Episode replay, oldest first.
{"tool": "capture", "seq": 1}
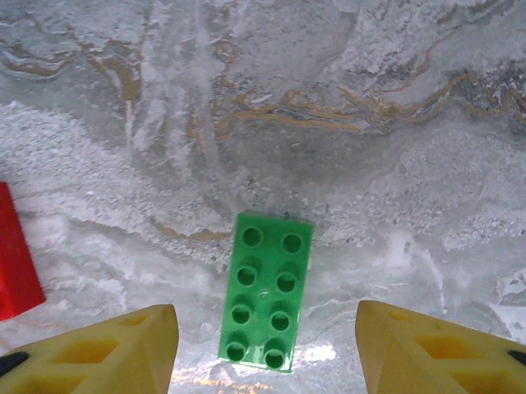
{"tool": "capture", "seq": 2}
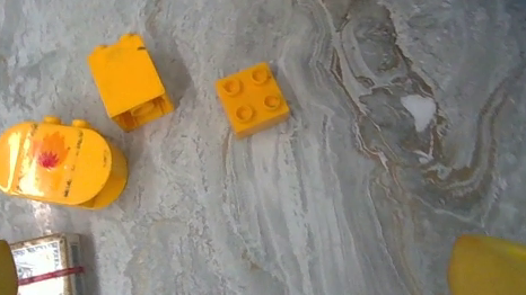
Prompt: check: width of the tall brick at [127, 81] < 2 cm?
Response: No

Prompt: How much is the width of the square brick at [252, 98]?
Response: Somewhere near 3.2 cm.

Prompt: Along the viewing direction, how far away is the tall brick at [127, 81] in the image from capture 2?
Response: About 23.1 cm from the camera.

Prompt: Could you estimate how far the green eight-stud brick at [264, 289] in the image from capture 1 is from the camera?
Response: That's 13.1 cm.

